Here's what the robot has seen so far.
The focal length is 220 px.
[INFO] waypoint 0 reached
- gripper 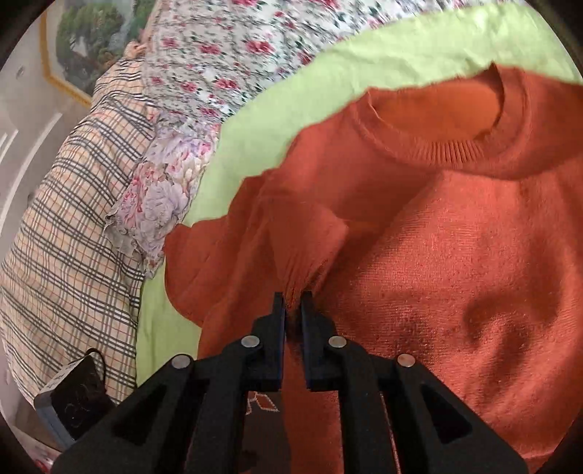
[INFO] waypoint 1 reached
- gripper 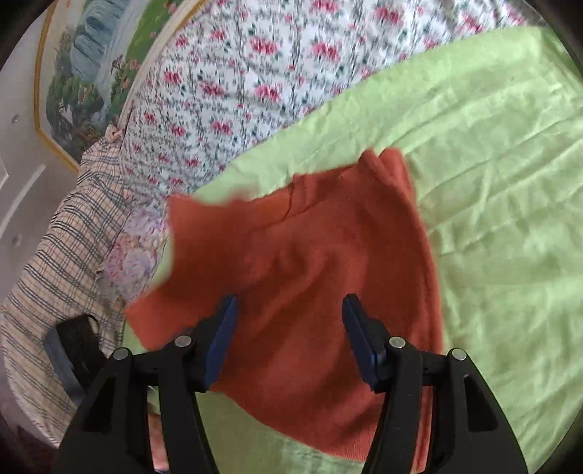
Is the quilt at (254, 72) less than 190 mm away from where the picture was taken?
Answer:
No
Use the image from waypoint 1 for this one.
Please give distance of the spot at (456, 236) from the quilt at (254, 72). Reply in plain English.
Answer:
About 414 mm apart.
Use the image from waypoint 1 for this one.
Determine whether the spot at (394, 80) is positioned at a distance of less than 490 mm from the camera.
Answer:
Yes
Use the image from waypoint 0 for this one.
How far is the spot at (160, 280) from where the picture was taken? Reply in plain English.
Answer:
Roughly 473 mm from the viewpoint.
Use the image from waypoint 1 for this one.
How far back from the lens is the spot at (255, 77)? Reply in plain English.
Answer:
Roughly 338 mm from the viewpoint.
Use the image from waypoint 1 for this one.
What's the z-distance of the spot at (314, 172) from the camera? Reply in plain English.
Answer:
293 mm, roughly.
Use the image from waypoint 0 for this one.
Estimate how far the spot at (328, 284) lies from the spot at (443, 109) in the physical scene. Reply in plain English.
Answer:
165 mm
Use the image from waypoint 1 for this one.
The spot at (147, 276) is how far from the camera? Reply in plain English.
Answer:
671 mm.
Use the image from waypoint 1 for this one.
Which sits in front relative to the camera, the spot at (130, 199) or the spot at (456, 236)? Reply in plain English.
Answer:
The nearer one is the spot at (456, 236).
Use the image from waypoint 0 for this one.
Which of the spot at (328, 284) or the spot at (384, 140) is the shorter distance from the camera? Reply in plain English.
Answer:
I'd say the spot at (328, 284).
